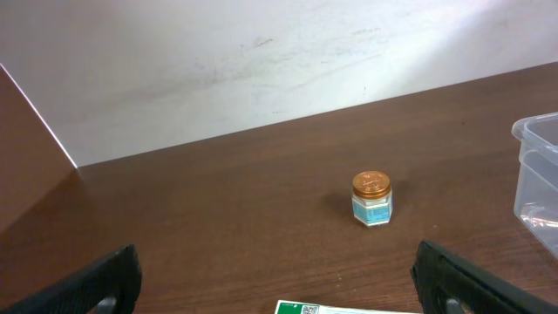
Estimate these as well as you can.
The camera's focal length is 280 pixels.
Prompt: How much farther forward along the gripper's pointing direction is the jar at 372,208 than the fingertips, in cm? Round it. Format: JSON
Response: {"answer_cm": 18}

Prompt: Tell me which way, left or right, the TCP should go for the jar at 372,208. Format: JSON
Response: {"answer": "right"}

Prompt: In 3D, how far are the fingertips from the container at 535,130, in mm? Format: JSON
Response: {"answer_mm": 287}

